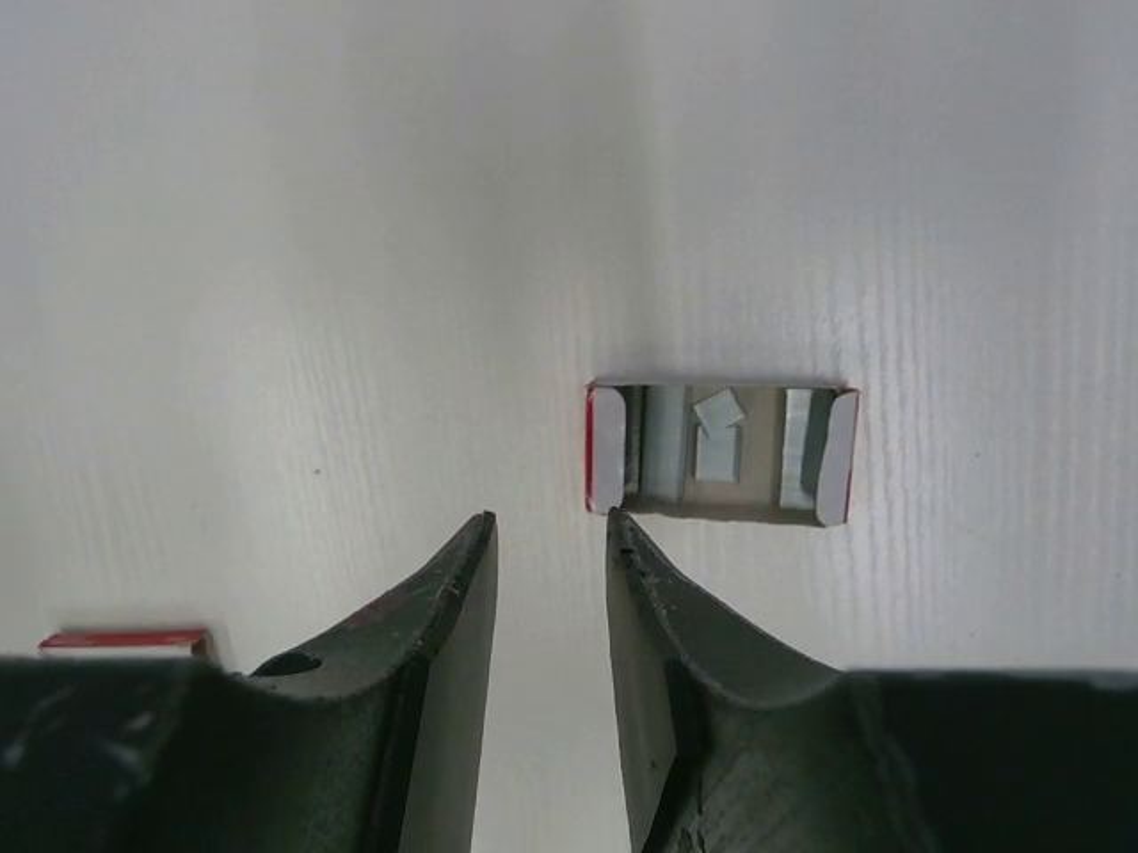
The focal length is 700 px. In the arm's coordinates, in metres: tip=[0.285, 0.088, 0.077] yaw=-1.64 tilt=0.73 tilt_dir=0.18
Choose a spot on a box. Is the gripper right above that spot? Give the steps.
Box: at (649, 430)
Where the gripper would land: (594, 471)
Gap right in the image ≈ 0.016 m
Gap up in the image ≈ 0.013 m
Image right, in the arm's axes = (cos(yaw), sin(yaw)) = (cos(-1.64), sin(-1.64)) = (-0.069, -0.998)
Image up, in the arm's axes = (-sin(yaw), cos(yaw)) = (0.998, -0.069)
Move = gap right × image right + gap up × image up = 0.016 × (-0.069, -0.998) + 0.013 × (0.998, -0.069) = (0.012, -0.017) m
Target = tip + move = (0.285, 0.088) + (0.012, -0.017) = (0.297, 0.071) m
Length of the move = √(0.012² + (-0.017)²) = 0.021 m
Lined up (within 0.02 m)? 0.021 ≥ 0.02, so no
